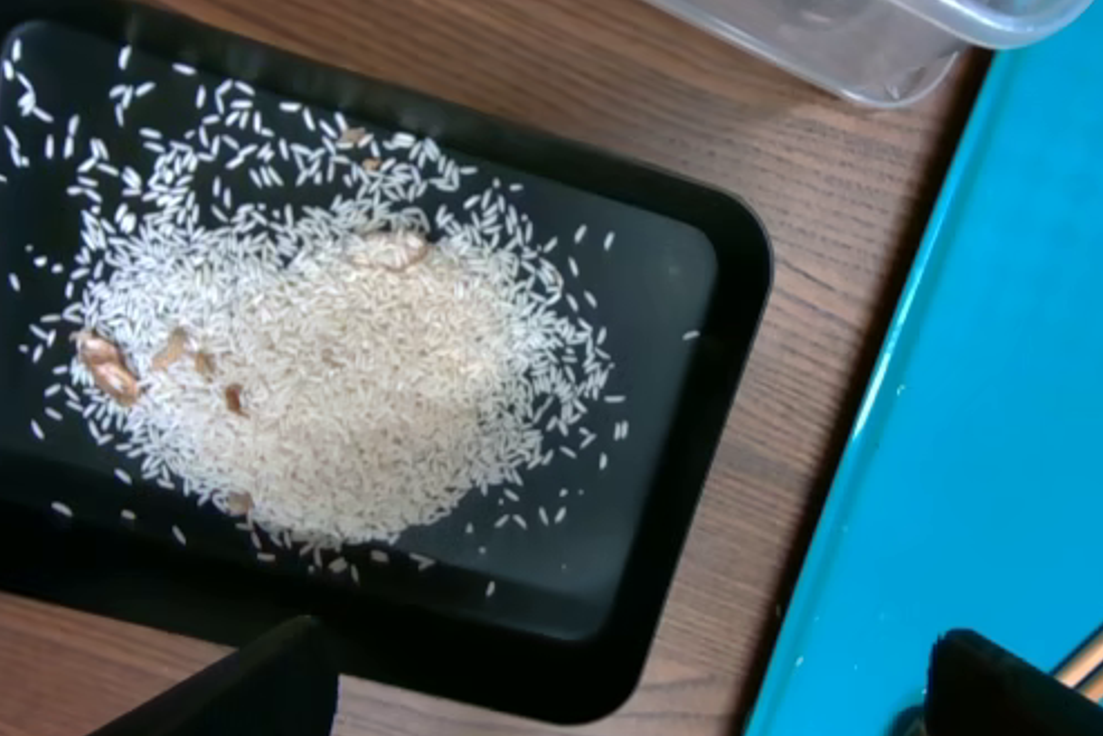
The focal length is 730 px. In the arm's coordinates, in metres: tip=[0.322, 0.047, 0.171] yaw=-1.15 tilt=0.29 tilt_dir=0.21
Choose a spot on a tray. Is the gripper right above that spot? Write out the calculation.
Tray: at (681, 278)
Where the gripper would land: (604, 413)
Error right in the image ≈ 0.026 m
Error up in the image ≈ 0.049 m
Image right, in the arm's axes = (cos(yaw), sin(yaw)) = (cos(-1.15), sin(-1.15)) = (0.408, -0.913)
Image up, in the arm's axes = (-sin(yaw), cos(yaw)) = (0.913, 0.408)
Move = error right × image right + error up × image up = 0.026 × (0.408, -0.913) + 0.049 × (0.913, 0.408) = (0.055, -0.004) m
Target = tip + move = (0.322, 0.047) + (0.055, -0.004) = (0.377, 0.043) m
Length of the move = √(0.055² + (-0.004)²) = 0.055 m
Lined up (within 0.02 m)? 0.055 ≥ 0.02, so no
